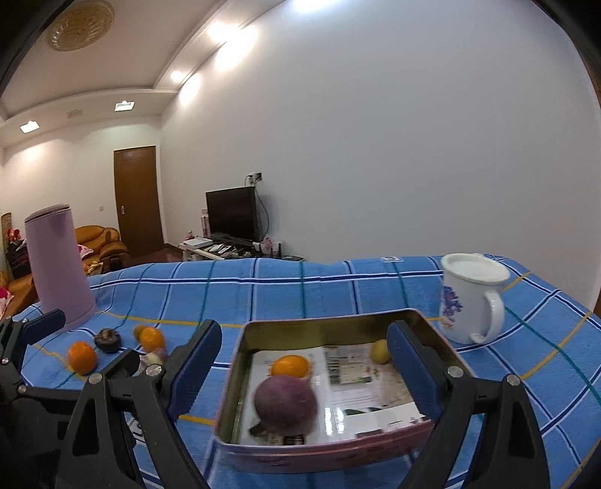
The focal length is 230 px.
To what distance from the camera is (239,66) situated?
162.6 cm

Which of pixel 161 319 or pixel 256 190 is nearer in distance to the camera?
pixel 161 319

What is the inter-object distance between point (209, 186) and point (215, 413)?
2.621m

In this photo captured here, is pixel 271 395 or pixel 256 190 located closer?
pixel 271 395

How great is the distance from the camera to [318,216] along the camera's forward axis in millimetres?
1525

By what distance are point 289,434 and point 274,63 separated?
7.051 ft

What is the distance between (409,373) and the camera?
0.268 ft

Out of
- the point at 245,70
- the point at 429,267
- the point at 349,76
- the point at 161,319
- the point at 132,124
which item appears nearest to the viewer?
the point at 161,319

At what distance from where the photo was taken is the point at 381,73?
0.945 m

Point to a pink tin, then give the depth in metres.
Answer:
(233,376), 0.174 metres

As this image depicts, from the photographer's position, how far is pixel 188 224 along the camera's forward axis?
3.023 meters

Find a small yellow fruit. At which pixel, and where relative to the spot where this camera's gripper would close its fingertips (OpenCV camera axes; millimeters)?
(380,351), offset (81, 61, 95)

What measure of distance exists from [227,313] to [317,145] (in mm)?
1352

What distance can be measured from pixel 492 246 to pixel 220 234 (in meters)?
2.183

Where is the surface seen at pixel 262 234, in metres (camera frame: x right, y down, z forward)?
(-0.342, -0.211, 1.895)

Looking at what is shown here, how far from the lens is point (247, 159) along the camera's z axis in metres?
1.859

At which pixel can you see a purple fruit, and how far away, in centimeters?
(285, 401), 14.1 centimeters

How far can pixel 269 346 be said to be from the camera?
9.98 inches

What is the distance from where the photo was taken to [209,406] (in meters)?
0.176

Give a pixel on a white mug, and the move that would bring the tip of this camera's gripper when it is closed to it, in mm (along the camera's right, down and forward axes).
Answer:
(469, 301), offset (192, 12, 86)

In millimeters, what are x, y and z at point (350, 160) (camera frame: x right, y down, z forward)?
(278, -588, 1264)
